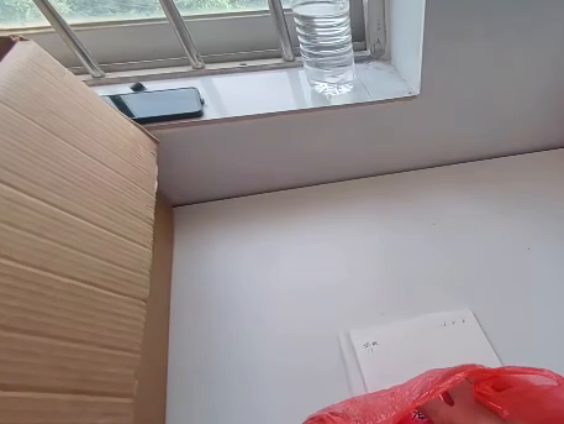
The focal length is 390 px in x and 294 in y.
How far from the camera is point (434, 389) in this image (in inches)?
8.52

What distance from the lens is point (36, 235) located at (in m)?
0.310

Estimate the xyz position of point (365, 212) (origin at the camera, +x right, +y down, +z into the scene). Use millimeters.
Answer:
(123, 1, 579)

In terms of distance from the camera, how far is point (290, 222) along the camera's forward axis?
60.1cm

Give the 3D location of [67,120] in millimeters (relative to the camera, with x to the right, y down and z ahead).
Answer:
(-171, -97, 419)

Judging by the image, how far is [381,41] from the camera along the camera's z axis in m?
0.597

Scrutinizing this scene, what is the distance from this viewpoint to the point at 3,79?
389mm

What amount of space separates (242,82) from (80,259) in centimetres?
46.2

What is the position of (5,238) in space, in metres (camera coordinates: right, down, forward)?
(-0.160, 0.026, 0.296)

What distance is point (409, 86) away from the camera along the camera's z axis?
557mm

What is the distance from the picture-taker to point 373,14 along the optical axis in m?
0.579

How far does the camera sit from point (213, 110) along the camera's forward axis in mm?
702

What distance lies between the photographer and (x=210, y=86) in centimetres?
67.0
